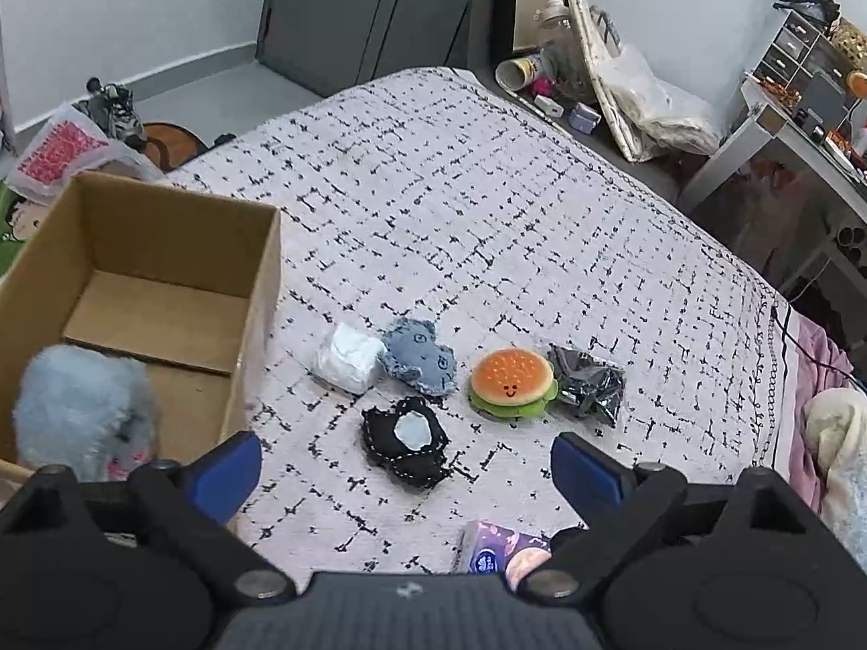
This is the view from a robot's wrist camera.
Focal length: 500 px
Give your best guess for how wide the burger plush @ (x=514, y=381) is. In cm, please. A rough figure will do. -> roughly 6 centimeters
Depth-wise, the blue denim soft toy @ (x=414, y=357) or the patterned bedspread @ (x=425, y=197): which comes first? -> the blue denim soft toy
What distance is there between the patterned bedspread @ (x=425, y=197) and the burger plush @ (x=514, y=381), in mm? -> roughly 224 millimeters
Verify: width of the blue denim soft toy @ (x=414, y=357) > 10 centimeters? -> no
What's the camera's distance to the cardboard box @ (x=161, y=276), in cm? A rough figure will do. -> roughly 33 centimeters
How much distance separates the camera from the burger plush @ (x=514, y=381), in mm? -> roughly 330 millimeters
